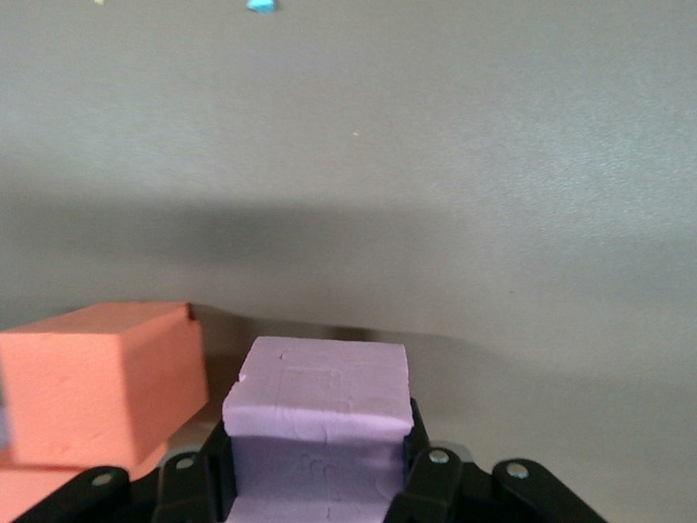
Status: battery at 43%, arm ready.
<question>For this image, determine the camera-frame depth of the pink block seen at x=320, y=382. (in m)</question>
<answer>0.14 metres.</answer>
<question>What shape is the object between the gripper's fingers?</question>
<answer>A block, roughly a cube</answer>
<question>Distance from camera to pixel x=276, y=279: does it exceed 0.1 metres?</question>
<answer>Yes.</answer>
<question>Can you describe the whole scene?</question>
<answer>The view looks over a smooth grey surface that is mostly empty, with soft shadows across it. At the bottom, a black gripper is around a pale purple block, and orange blocks sit at the lower left. A small piece of something blue is visible at the top edge.</answer>
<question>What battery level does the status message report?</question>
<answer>43%</answer>
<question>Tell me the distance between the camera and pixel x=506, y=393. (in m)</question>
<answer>0.21 metres.</answer>
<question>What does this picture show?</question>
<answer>A black gripper has a light purple block between its fingers, with orange blocks to the left on a plain grey surface.</answer>
